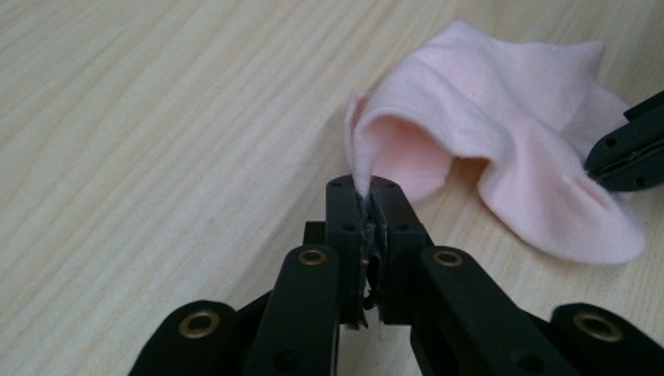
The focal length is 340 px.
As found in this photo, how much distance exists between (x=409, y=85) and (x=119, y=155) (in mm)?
104

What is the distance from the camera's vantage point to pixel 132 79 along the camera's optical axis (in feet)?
0.44

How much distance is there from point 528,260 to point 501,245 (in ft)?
0.03

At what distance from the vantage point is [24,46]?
0.14m

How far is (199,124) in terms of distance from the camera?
128 millimetres

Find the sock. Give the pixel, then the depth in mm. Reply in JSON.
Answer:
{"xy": [500, 133], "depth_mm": 109}

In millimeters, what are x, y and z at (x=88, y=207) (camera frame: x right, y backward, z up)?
(-82, -114, -7)

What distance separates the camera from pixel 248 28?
0.15 m

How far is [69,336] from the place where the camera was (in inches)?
3.90

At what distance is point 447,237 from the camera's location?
0.12 m

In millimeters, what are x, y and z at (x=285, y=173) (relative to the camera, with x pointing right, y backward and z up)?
(-16, -123, 5)

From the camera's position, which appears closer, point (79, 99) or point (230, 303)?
point (230, 303)

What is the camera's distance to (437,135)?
0.10m

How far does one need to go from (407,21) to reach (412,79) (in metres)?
0.07

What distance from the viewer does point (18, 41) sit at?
137mm

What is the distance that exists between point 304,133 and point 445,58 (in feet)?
0.19
